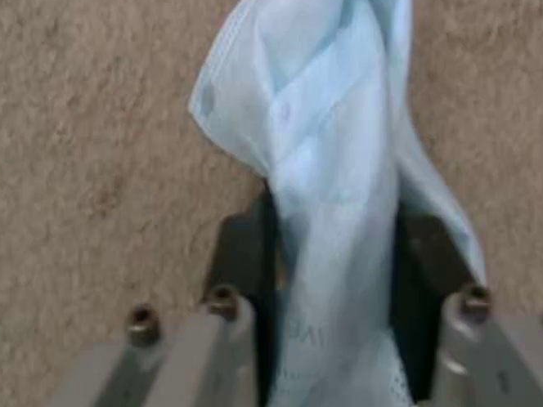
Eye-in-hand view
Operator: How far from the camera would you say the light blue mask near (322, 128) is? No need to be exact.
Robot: 4 in
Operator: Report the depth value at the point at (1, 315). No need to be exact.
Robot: 5 in
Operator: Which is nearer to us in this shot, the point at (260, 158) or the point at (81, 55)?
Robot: The point at (260, 158)
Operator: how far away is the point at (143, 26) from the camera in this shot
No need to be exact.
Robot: 6 in
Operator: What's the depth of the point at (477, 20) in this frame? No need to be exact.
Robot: 5 in
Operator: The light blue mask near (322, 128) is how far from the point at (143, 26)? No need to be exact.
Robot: 3 in
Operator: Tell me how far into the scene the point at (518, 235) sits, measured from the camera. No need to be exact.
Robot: 5 in
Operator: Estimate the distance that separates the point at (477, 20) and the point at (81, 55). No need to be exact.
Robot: 5 in
